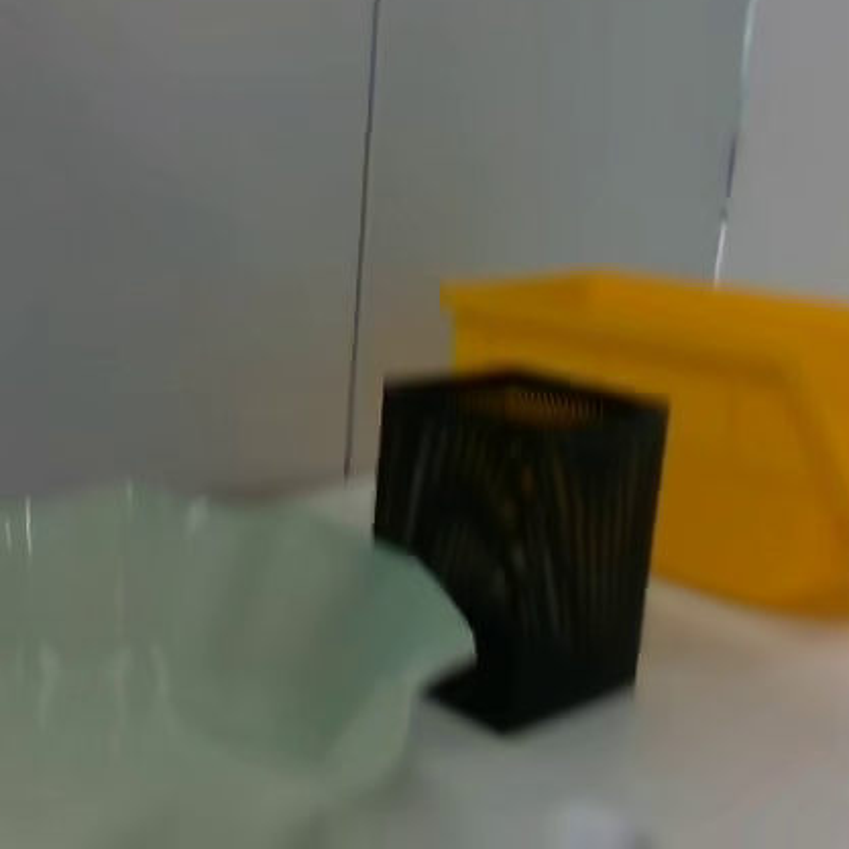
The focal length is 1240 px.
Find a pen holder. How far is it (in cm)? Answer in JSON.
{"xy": [520, 477], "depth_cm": 38.6}
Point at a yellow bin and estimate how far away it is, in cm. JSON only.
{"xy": [813, 440], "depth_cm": 48.2}
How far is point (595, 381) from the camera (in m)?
0.550
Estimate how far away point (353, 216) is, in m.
0.636
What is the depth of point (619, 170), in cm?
80.3
